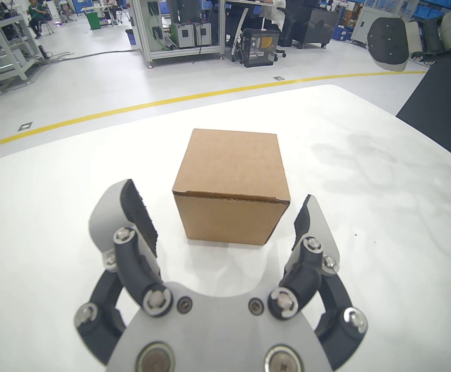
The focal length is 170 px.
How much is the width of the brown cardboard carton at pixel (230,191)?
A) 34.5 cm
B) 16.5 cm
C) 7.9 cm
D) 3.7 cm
C
